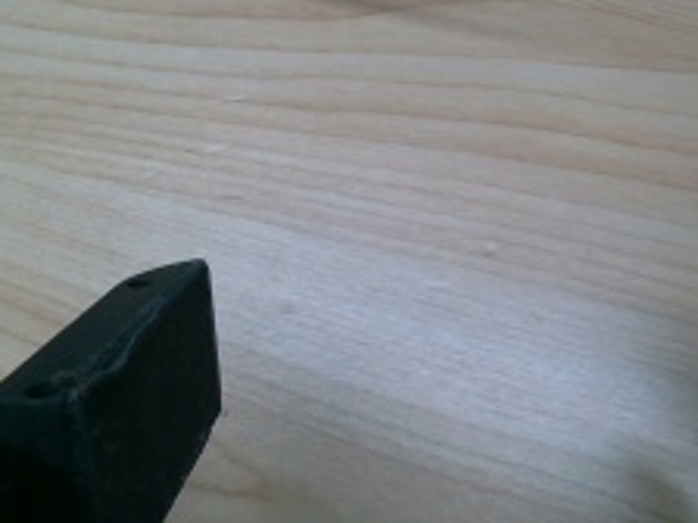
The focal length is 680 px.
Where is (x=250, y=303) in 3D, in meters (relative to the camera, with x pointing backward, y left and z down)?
(-0.134, 0.019, 0.008)

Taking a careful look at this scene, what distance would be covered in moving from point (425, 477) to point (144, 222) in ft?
0.257

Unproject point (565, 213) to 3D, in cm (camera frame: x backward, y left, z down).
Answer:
(-13.8, -4.5, -1.0)

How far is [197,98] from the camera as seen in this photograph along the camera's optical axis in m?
0.164

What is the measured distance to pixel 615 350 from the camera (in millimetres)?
121

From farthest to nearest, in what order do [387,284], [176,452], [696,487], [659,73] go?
[659,73] → [387,284] → [696,487] → [176,452]

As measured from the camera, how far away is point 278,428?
0.120 meters

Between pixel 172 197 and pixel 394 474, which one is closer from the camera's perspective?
pixel 394 474

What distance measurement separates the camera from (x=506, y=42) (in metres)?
0.166

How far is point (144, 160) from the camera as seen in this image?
0.511ft

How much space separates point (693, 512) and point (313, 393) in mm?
68

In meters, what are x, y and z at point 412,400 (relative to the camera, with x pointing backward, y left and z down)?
(-0.120, -0.012, 0.025)

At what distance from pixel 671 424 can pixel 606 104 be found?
0.076m

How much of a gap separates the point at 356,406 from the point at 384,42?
3.69 inches

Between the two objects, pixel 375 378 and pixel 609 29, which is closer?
pixel 375 378

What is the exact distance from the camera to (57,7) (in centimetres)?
18.5

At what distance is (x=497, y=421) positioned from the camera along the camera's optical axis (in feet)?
0.383

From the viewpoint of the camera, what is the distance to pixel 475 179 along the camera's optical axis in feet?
0.475

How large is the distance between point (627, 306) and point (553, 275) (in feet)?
0.051

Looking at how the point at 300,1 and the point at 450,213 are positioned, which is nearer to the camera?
the point at 450,213

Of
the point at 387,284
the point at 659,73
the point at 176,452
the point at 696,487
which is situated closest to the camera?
the point at 176,452

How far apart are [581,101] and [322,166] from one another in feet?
0.203

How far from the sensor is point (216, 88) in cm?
16.5
